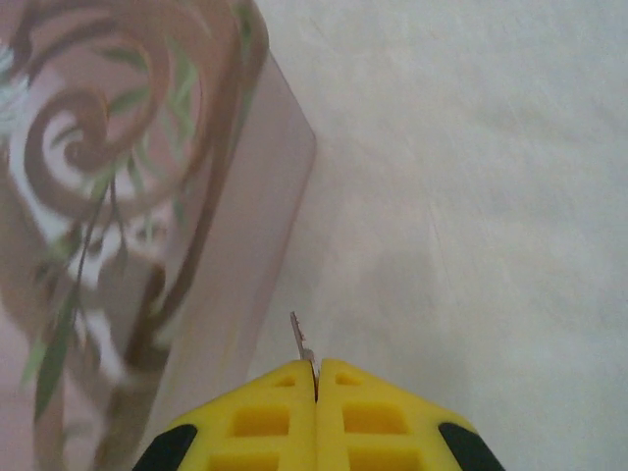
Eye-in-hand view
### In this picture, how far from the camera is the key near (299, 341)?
~6 in

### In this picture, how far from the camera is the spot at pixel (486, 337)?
~5 in

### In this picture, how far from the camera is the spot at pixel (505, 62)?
~6 in

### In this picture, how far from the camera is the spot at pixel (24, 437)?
~3 in

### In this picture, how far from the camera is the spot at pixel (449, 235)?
~6 in

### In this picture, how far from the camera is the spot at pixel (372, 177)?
~6 in

